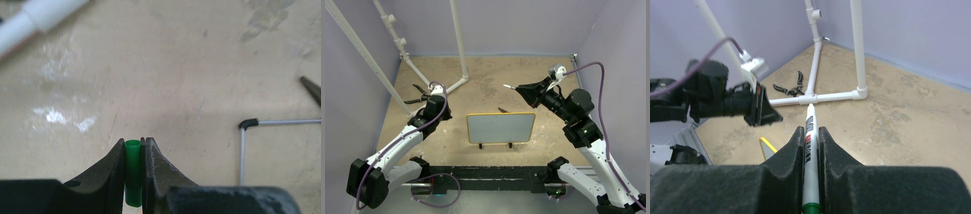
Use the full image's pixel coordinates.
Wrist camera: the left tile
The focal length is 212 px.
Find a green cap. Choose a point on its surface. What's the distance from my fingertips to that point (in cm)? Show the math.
Where the fingertips would meet: pixel (137, 140), depth ≈ 14.8 cm
Green cap: pixel (133, 173), depth ≈ 12.7 cm
Ahead = object depth - fingertip depth = 12.7 - 14.8 = -2.1 cm
Right of the fingertips ≈ -0.2 cm
Down from the fingertips ≈ 1.6 cm
Total distance = √(ahead² + right² + down²) = √((-2.1)² + (-0.2)² + 1.6²) = 2.6 cm
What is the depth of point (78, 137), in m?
0.245
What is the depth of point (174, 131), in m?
0.266
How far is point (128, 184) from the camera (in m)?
0.127
